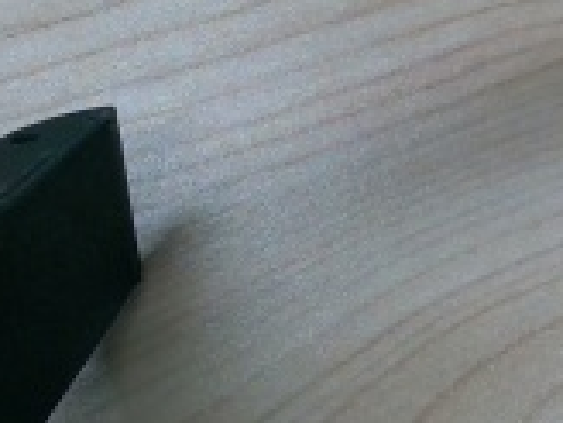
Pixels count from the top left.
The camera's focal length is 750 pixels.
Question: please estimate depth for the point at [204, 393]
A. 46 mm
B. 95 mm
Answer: B

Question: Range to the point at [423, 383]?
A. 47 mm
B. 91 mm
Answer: B

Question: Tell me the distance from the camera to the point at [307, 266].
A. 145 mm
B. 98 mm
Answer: B

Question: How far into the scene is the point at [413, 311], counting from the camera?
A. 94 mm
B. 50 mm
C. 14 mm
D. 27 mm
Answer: A

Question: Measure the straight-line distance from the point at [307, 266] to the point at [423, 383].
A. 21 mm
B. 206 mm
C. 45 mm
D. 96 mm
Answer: A

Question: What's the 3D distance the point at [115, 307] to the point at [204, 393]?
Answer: 15 mm

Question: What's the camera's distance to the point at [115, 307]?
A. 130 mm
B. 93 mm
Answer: B

